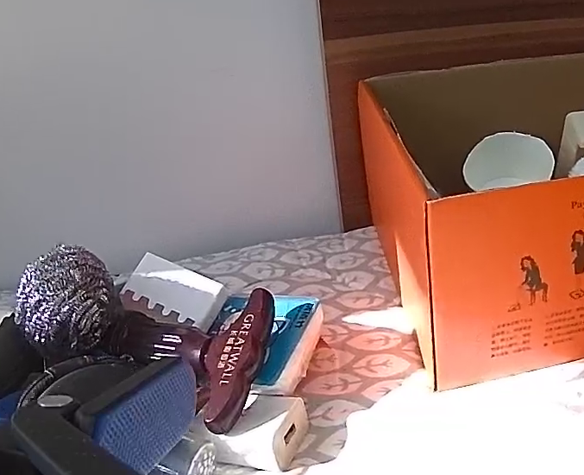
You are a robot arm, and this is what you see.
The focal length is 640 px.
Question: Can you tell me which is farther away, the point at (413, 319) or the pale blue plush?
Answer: I don't see a pale blue plush.

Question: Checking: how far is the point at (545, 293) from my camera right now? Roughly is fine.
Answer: ~26 centimeters

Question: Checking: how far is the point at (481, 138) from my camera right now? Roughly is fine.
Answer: ~42 centimeters

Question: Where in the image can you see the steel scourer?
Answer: (66, 298)

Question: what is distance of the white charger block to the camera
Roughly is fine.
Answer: ~25 centimeters

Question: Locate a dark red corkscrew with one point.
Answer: (235, 358)

